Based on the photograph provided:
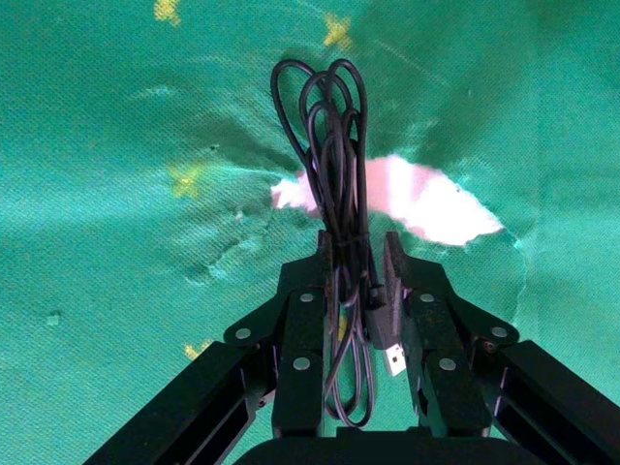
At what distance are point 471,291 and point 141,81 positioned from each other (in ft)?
0.547

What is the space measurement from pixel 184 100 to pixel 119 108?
0.024 meters

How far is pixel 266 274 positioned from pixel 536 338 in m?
0.137

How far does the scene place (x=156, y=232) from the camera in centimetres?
17.1

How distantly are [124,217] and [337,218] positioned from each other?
3.29 inches

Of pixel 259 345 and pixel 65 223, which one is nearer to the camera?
pixel 259 345

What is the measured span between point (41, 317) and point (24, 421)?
4.2 cm

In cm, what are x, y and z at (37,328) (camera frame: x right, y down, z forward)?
(-10.5, 3.7, 16.7)

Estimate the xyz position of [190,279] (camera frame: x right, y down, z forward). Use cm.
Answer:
(-4.8, 1.9, 17.4)

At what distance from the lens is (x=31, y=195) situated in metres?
0.163

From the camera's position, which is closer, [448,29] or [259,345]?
[259,345]

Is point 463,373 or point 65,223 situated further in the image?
point 65,223

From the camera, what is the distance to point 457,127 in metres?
0.187

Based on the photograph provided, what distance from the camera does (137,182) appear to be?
16.8 centimetres

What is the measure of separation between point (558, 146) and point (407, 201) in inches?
3.19

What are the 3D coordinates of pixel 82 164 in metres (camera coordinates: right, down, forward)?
(-0.086, -0.026, 0.164)

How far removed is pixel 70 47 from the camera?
161mm

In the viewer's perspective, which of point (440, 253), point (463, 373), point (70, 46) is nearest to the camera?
point (463, 373)

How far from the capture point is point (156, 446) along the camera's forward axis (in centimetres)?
7.2

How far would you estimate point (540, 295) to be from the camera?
20.1 cm

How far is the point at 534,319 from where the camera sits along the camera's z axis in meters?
0.202

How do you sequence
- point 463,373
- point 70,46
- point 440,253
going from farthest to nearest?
point 440,253 → point 70,46 → point 463,373

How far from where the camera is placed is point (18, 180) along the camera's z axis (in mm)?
162
